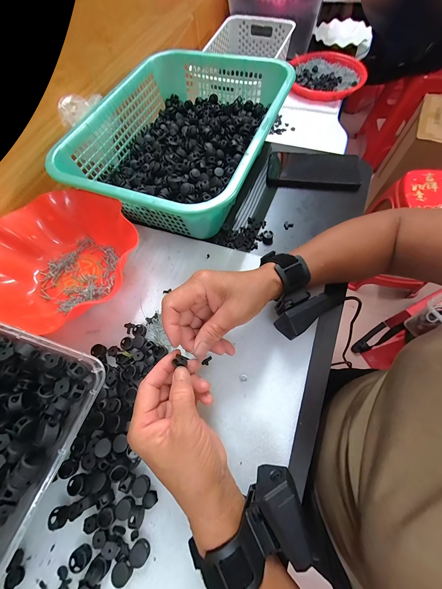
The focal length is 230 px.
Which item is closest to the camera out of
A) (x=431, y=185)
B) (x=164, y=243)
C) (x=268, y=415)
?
(x=268, y=415)

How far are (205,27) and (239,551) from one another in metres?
1.055

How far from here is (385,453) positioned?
0.713ft

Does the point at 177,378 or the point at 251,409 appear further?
the point at 251,409

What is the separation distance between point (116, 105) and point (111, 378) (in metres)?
0.461

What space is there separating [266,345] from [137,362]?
0.538 ft

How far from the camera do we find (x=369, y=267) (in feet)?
0.976

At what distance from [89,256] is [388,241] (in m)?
0.425

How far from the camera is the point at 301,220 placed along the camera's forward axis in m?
0.385

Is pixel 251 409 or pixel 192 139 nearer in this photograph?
pixel 251 409

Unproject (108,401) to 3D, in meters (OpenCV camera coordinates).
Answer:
(-0.127, 0.121, 0.259)

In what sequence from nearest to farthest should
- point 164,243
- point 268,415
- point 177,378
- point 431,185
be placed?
point 177,378, point 268,415, point 164,243, point 431,185

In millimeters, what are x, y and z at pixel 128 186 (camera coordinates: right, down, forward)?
(-152, -177, 376)

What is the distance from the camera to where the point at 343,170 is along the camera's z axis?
0.392 m

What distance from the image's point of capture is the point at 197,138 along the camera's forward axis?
0.418 m

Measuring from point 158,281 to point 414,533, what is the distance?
34.9 centimetres

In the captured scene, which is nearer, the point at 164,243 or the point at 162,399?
the point at 162,399

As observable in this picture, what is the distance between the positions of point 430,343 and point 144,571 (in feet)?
1.153

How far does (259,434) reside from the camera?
0.253 meters

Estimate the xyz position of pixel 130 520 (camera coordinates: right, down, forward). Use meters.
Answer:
(-0.086, 0.215, 0.217)

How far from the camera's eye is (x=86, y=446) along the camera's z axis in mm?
245

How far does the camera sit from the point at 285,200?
1.328ft

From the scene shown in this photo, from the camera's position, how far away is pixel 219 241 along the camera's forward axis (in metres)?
0.371
